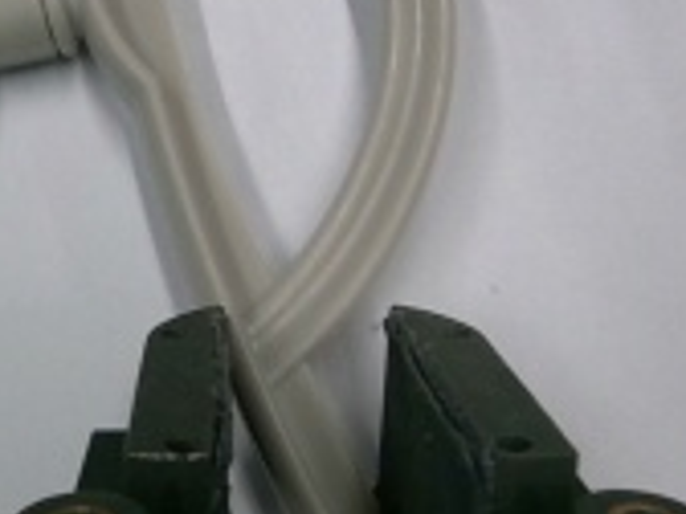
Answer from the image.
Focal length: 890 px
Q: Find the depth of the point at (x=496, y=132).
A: about 11.4 cm
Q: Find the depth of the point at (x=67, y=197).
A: about 10.4 cm
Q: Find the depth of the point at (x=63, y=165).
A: about 10.7 cm
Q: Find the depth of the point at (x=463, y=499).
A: about 7.1 cm
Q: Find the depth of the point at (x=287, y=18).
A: about 12.3 cm
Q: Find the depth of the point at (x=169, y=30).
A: about 12.0 cm
